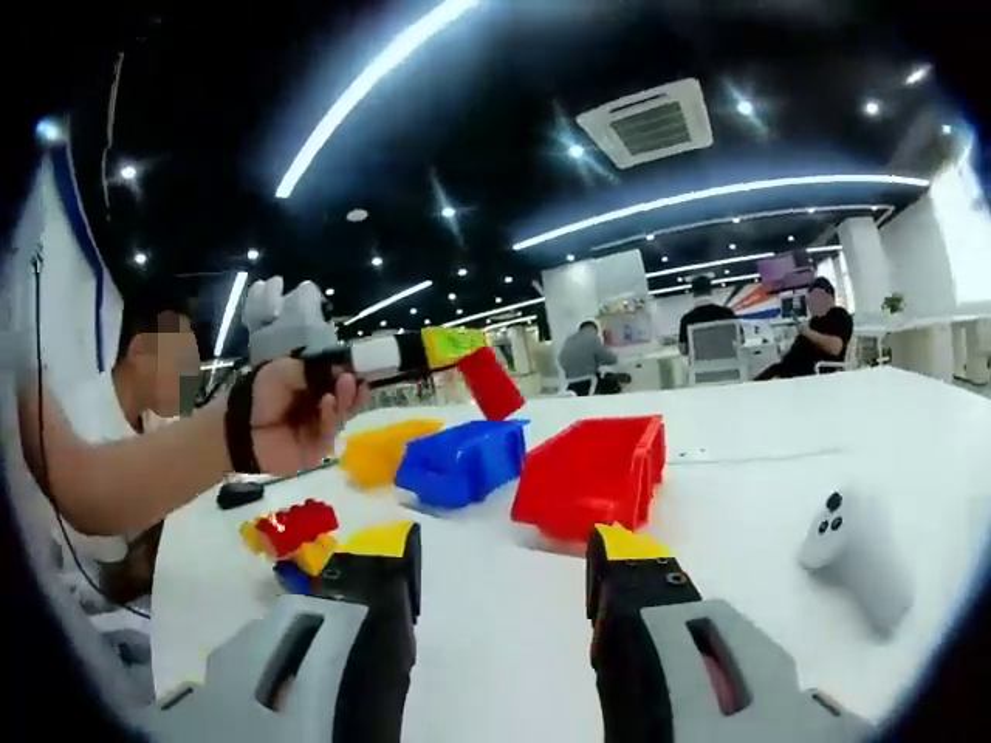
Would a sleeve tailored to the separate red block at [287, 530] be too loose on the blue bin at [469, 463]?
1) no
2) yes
1) no

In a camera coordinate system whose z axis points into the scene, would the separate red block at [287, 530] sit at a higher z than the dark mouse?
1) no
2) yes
1) no

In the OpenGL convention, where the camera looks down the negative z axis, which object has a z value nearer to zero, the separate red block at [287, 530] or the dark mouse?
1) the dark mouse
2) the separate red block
2) the separate red block

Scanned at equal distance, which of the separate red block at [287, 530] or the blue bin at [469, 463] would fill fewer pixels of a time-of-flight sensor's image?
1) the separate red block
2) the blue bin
1) the separate red block

